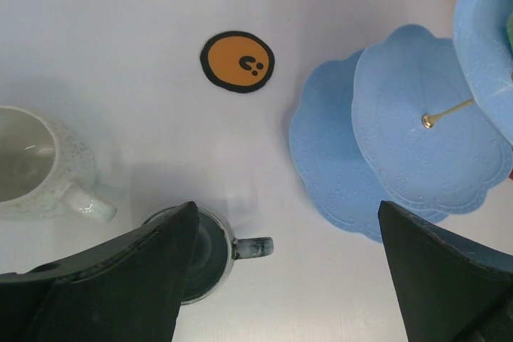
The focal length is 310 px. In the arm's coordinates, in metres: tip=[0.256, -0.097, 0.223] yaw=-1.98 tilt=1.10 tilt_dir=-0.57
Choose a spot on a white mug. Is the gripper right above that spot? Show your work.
White mug: at (39, 156)
Spot straight below the gripper: (233, 224)
Offset right in the picture ≈ -0.191 m
Offset up in the picture ≈ 0.062 m
Picture right, in the arm's axes = (cos(yaw), sin(yaw)) = (cos(-1.98), sin(-1.98)) = (-0.398, -0.917)
Picture up, in the arm's axes = (-sin(yaw), cos(yaw)) = (0.917, -0.398)
Move = offset right · picture right + offset up · picture up = -0.191 · (-0.398, -0.917) + 0.062 · (0.917, -0.398) = (0.133, 0.150) m
Target = tip + move = (0.256, -0.097) + (0.133, 0.150) = (0.389, 0.053) m
Length of the move = √(0.133² + 0.150²) = 0.200 m
Lined up (within 0.02 m)? 0.200 ≥ 0.02, so no
